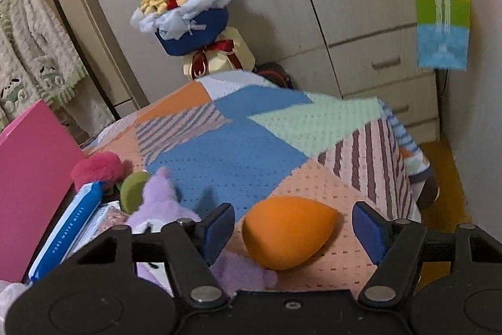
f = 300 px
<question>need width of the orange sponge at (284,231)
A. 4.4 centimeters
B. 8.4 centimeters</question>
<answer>A.</answer>
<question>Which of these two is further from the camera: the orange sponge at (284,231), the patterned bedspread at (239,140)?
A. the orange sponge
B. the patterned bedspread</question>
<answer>B.</answer>
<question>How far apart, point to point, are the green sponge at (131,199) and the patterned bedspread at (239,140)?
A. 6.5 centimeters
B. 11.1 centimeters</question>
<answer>B.</answer>
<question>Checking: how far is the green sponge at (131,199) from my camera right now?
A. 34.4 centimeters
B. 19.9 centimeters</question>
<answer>B.</answer>
